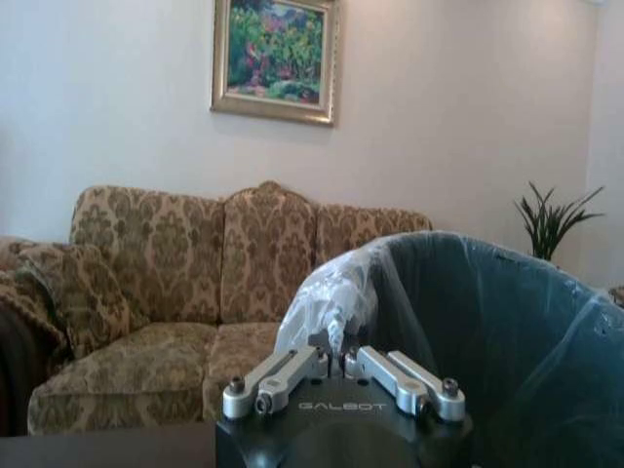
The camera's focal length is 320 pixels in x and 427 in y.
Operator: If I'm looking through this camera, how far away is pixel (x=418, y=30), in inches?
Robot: Roughly 90.3 inches.
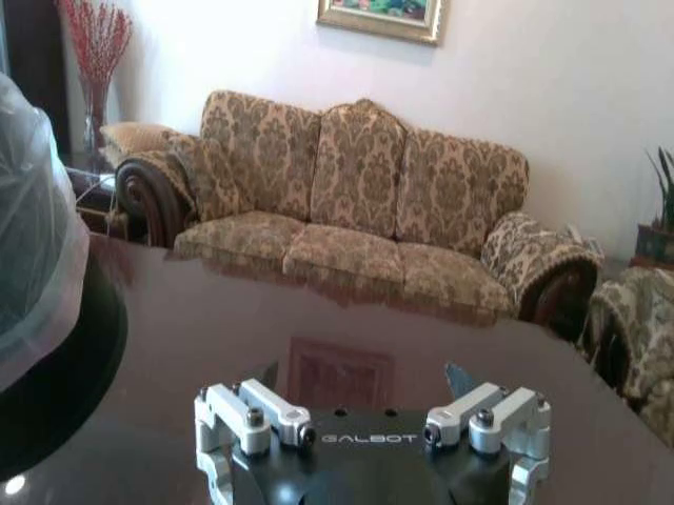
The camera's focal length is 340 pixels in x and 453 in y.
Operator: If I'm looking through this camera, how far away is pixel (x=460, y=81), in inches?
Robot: Roughly 89.7 inches.
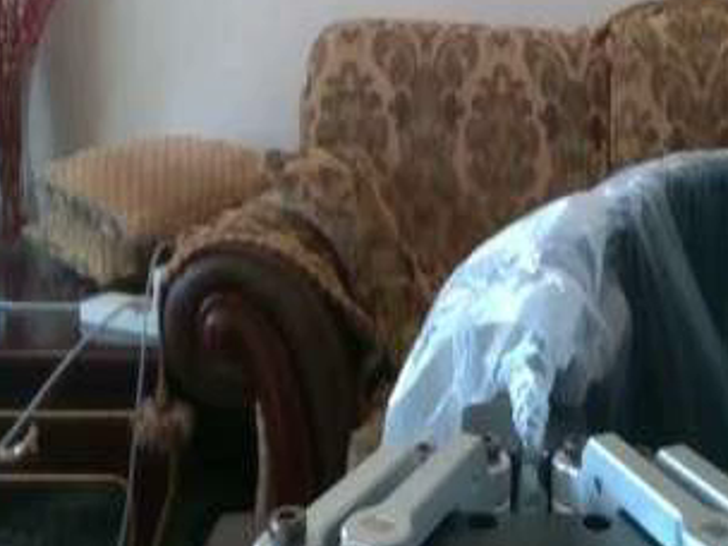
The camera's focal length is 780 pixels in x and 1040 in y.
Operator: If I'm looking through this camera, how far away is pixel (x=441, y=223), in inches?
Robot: Roughly 73.3 inches.
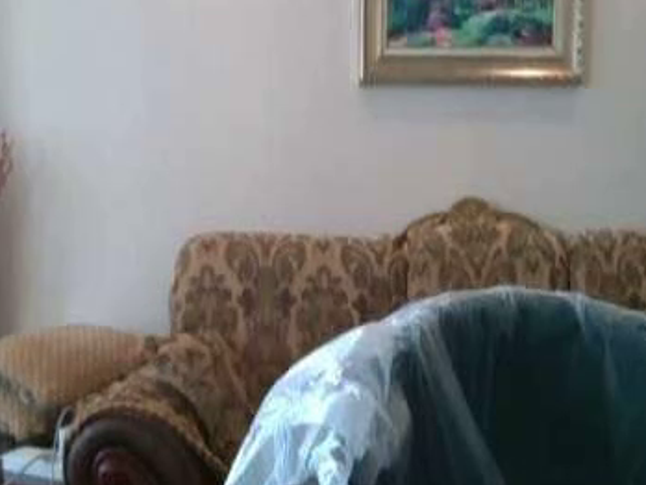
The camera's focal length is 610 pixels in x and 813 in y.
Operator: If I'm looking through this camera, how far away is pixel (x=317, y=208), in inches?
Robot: Roughly 87.8 inches.
